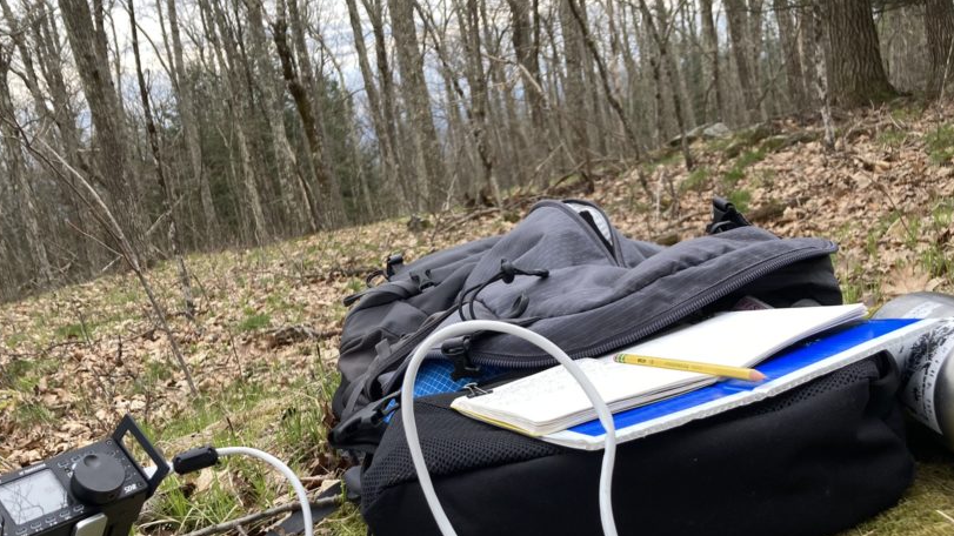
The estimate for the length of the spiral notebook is 249 mm.
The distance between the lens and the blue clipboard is 511 mm.
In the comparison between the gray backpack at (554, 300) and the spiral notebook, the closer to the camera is the spiral notebook.
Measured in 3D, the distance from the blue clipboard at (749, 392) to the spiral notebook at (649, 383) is 54 mm.
